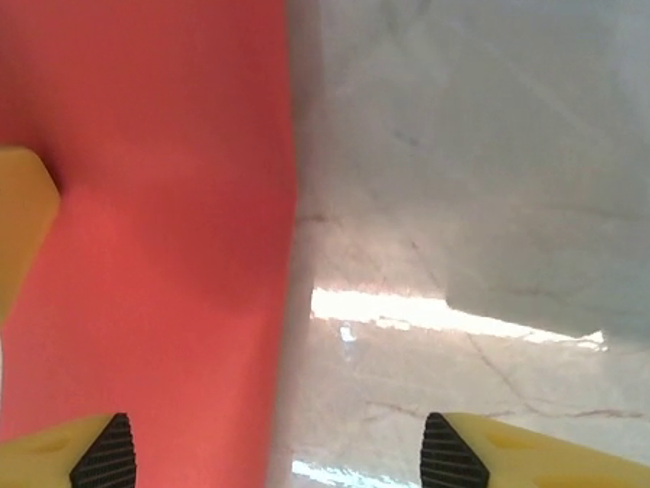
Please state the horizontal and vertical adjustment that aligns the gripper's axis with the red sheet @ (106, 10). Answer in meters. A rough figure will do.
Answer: 0.03 m to the left, then 0.06 m up.
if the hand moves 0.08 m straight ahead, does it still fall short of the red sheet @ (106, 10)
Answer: no
